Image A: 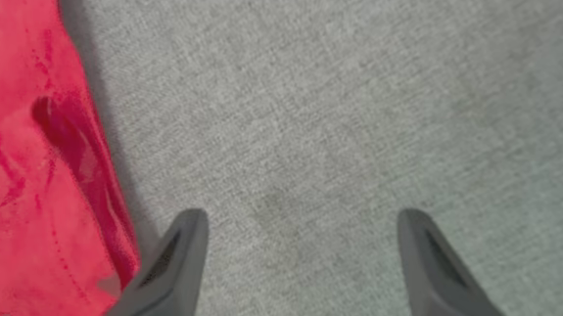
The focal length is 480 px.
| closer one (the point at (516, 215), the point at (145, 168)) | the point at (516, 215) |
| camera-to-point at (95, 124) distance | 14.3cm |
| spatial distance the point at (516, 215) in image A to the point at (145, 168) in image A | 10.5cm |
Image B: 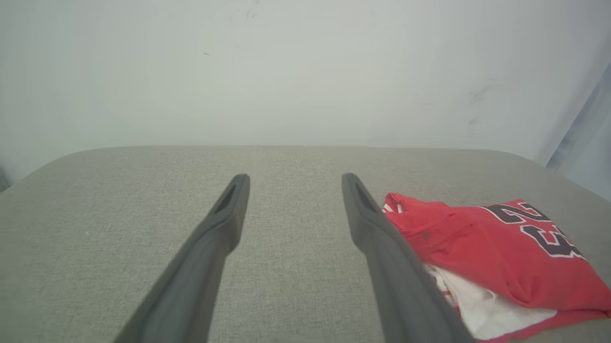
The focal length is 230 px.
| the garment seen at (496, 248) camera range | 21.8cm |
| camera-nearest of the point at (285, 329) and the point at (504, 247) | the point at (285, 329) |
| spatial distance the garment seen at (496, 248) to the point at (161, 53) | 69.9cm |
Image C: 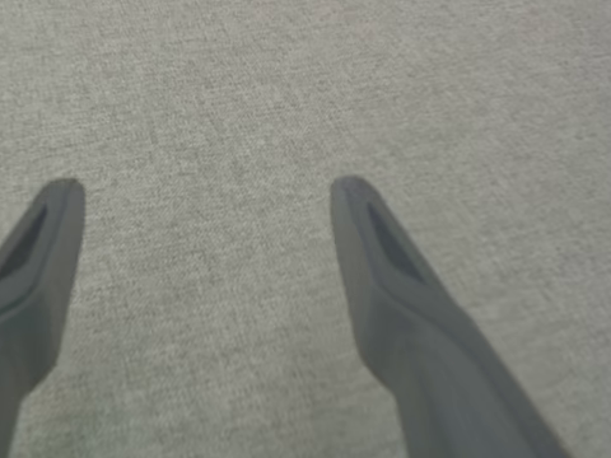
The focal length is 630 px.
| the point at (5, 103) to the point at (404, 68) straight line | 13.3cm |
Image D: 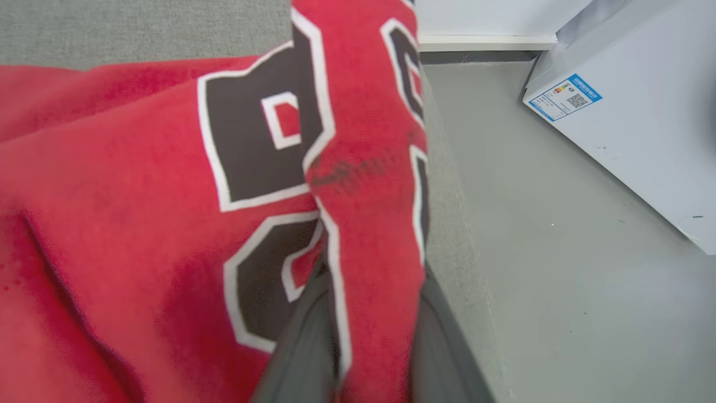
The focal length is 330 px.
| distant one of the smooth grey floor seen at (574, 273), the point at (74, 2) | the smooth grey floor seen at (574, 273) |
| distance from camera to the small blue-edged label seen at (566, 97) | 63.9cm |
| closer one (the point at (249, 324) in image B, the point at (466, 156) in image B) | the point at (249, 324) in image B |
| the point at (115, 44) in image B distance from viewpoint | 51.4cm |
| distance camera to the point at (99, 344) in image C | 14.3cm |
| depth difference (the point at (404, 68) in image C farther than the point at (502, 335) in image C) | 5.8cm |
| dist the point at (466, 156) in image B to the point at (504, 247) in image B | 36.2cm |
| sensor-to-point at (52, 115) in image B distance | 55.9cm |
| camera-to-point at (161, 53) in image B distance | 54.2cm |
